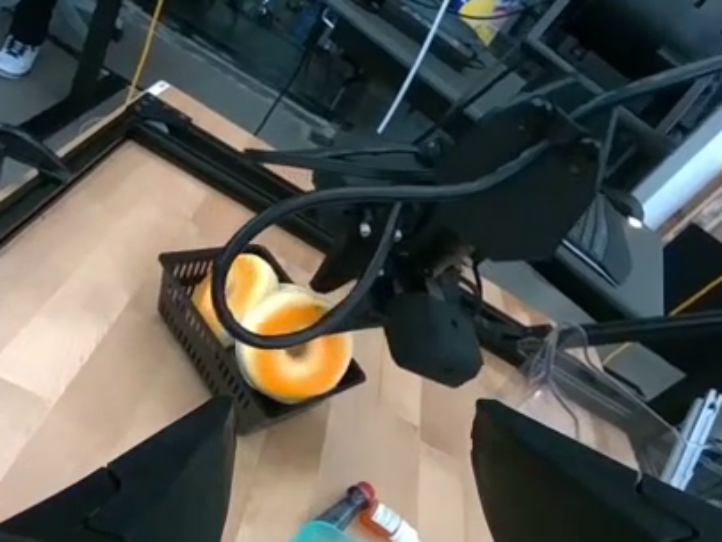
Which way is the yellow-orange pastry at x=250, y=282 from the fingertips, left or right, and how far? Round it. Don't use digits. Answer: Left: four centimetres
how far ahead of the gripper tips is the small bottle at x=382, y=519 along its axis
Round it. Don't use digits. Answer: Twenty-six centimetres
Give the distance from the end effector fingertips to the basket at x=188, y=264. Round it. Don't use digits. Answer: Thirty-six centimetres
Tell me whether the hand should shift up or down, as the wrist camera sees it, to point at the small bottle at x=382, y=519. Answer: Down
